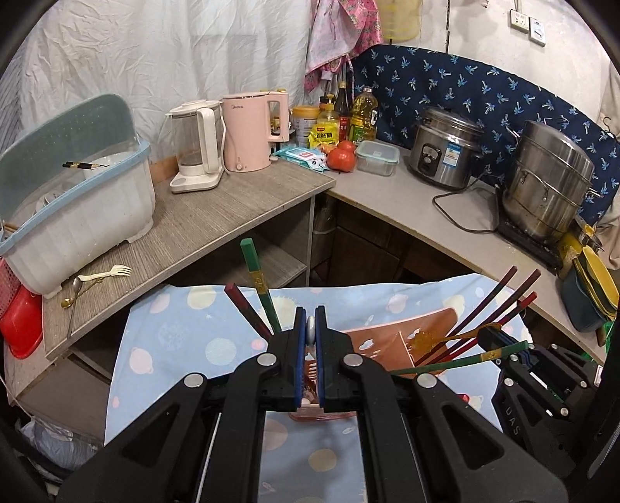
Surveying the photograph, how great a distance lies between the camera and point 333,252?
0.973m

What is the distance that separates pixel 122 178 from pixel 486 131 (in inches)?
46.77

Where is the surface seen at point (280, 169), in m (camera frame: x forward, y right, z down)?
(0.678, -0.088, -0.244)

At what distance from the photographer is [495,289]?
0.643 ft

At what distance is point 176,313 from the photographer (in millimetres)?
344

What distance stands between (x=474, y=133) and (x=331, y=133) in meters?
0.507

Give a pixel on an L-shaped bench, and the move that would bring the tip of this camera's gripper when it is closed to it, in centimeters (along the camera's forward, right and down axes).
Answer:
(232, 209), offset (37.8, -17.4, -12.9)

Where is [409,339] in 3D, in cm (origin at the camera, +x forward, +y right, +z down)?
(25.0, 11.6, 10.4)

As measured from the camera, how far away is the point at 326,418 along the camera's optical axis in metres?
0.255

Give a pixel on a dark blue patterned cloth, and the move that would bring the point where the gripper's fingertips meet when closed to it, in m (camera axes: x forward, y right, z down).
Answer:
[484, 96], offset (0.478, 0.696, -0.653)

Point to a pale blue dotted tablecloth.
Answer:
(186,341)

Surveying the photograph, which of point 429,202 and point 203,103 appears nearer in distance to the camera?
point 203,103

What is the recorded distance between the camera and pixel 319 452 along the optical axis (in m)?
0.221

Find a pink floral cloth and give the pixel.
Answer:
(341,35)

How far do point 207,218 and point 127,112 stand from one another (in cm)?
31.8

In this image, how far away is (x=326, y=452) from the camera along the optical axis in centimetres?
22.1

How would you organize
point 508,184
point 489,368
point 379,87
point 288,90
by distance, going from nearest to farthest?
point 489,368, point 508,184, point 288,90, point 379,87

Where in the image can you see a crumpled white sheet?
(162,58)

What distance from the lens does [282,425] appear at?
24.8cm

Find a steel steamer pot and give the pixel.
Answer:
(550, 181)

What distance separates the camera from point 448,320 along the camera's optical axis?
0.223 metres

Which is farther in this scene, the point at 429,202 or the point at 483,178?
the point at 483,178

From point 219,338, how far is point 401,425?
1.106 ft
